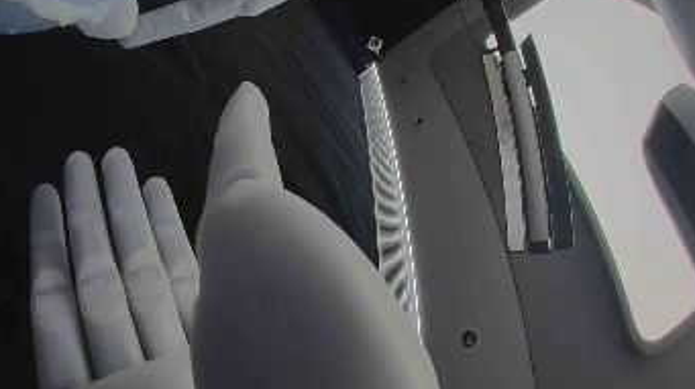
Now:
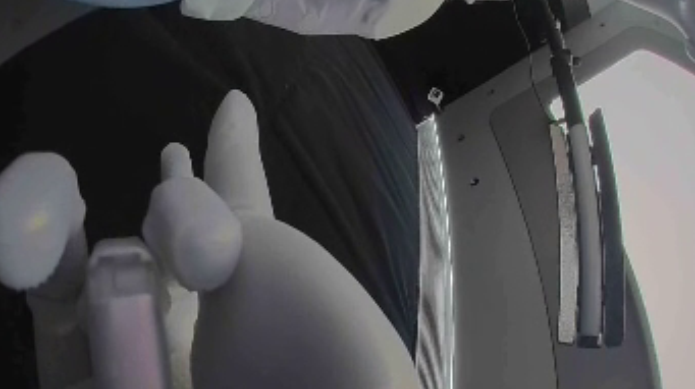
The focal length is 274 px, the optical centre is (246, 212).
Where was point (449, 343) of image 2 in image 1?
[411, 275]
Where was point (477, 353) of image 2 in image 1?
[439, 279]
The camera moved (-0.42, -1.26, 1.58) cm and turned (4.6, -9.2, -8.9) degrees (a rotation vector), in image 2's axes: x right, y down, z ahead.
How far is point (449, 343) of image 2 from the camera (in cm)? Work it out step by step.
Match in image 1: (411, 275)
Lens distortion: too large to triangulate
Depth by eye ~ 108.2 cm
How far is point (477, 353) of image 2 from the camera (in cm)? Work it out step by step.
Match in image 1: (439, 279)
Lens distortion: too large to triangulate
Depth by eye ~ 94.2 cm
